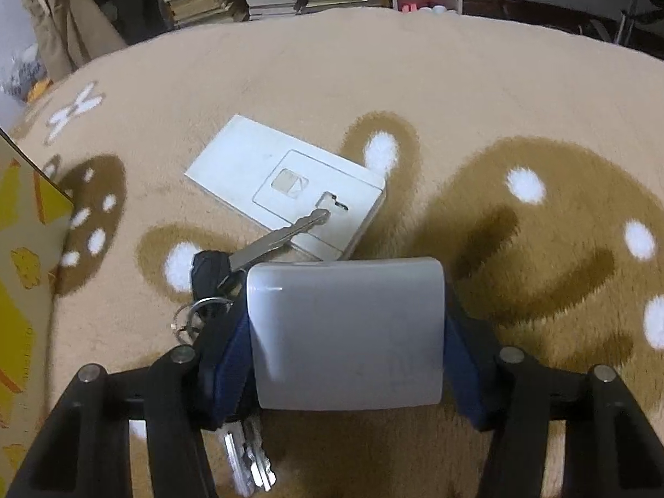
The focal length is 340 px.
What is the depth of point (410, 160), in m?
0.172
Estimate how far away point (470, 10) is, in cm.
100.4
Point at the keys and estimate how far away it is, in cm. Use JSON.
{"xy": [249, 457], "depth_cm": 10.6}
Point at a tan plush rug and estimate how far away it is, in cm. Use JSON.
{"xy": [538, 101], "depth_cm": 18.5}
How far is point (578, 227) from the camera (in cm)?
13.5
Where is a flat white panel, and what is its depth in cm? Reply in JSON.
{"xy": [260, 161], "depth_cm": 17.0}
